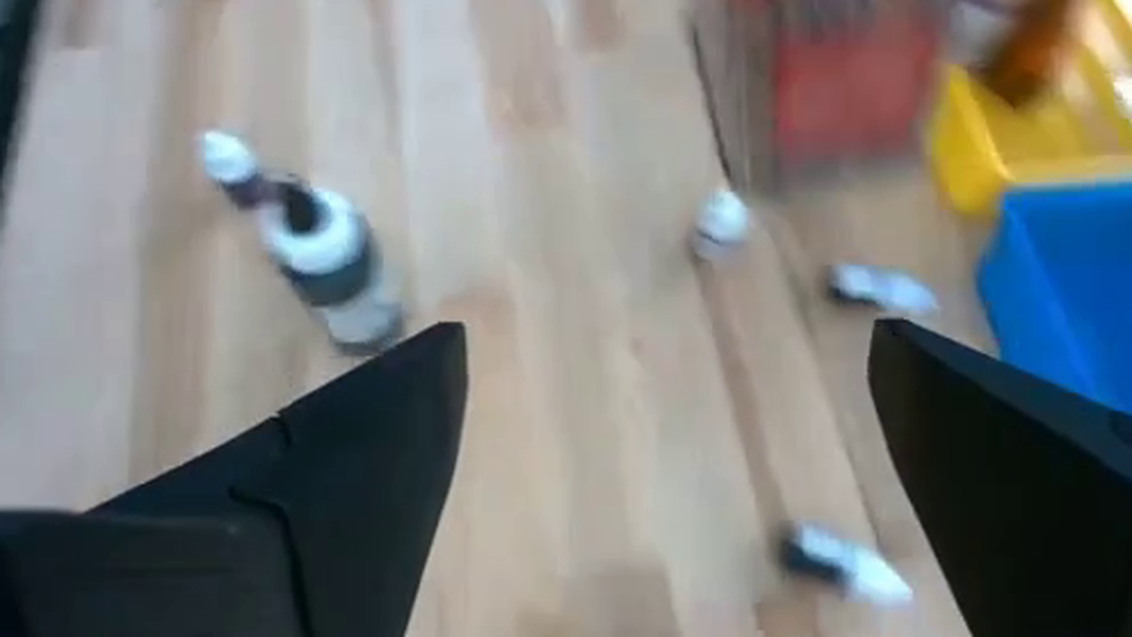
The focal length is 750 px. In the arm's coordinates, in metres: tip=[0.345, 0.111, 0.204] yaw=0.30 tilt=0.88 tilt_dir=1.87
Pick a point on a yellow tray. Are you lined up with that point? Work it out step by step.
Yellow tray: at (1110, 126)
Going straight down, the gripper lands at: (645, 549)
Gap right in the image ≈ 0.248 m
Gap up in the image ≈ 0.206 m
Image right, in the arm's axes = (cos(yaw), sin(yaw)) = (cos(0.30), sin(0.30)) = (0.955, 0.296)
Image up, in the arm's axes = (-sin(yaw), cos(yaw)) = (-0.296, 0.955)
Move = gap right * image right + gap up * image up = 0.248 * (0.955, 0.296) + 0.206 * (-0.296, 0.955) = (0.176, 0.270) m
Target = tip + move = (0.345, 0.111) + (0.176, 0.270) = (0.521, 0.381) m
Length of the move = sqrt(0.176^2 + 0.270^2) = 0.322 m
Lined up (within 0.02 m)? 0.322 >= 0.02, so no
